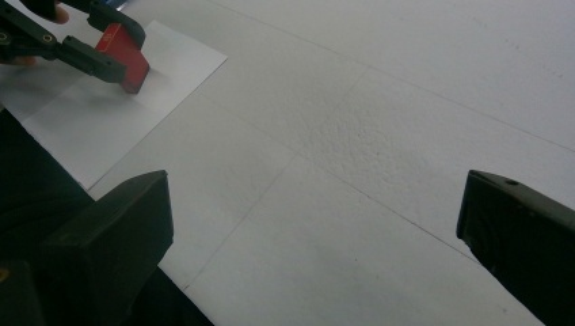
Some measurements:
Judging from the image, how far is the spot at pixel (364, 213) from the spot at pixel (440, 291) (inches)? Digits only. 2.1
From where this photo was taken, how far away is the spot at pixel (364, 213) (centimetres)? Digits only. 17.4
